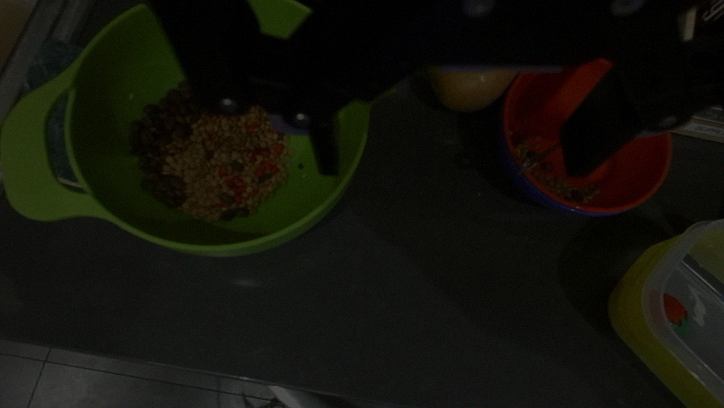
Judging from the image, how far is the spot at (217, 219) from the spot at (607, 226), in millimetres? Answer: Taking depth into account, the spot at (217, 219) and the spot at (607, 226) are 338 mm apart.
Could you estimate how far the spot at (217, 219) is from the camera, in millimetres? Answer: The z-distance from the camera to the spot at (217, 219) is 339 mm.
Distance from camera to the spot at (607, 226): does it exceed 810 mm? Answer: No
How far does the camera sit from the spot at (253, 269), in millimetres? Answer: The distance from the camera to the spot at (253, 269) is 338 mm.
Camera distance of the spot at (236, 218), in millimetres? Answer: Seen from the camera, the spot at (236, 218) lies at a depth of 343 mm.
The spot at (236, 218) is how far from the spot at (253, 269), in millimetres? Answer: Straight-line distance, the spot at (253, 269) to the spot at (236, 218): 45 mm.
